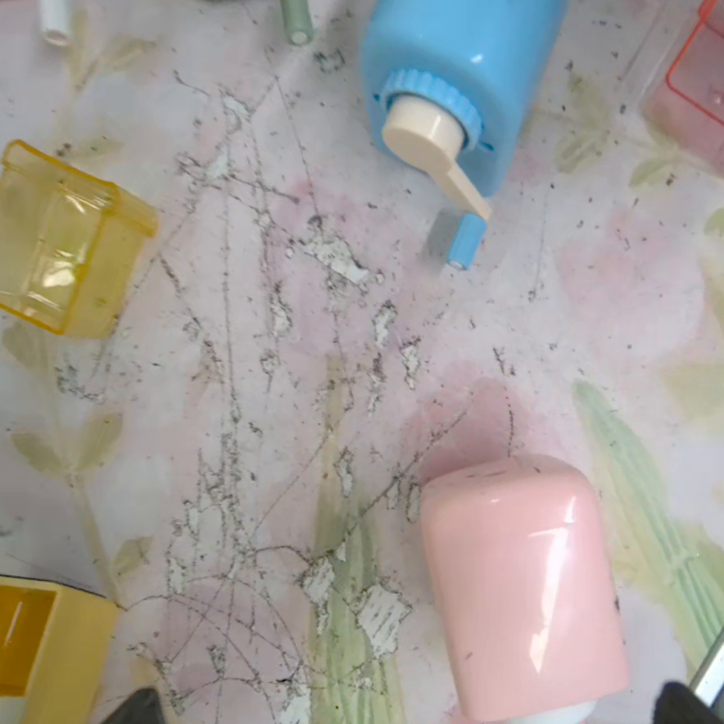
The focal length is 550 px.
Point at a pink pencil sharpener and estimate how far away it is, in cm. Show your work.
Pixel: (520, 583)
Endpoints: (442, 620), (613, 581)
Span in pixels = √((613 - 442)² + (620 - 581)²) = 175 px
Actual span ≈ 5.1 cm
Depth = focal length × actual span / span in pixels = 550 × 5.1 / 175 = 16.0 cm
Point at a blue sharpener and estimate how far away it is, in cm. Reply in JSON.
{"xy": [472, 39], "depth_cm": 15.4}
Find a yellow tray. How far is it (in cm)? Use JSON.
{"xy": [56, 242], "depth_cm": 24.1}
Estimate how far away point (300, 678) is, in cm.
24.0
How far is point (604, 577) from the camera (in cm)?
16.1
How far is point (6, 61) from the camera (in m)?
0.244
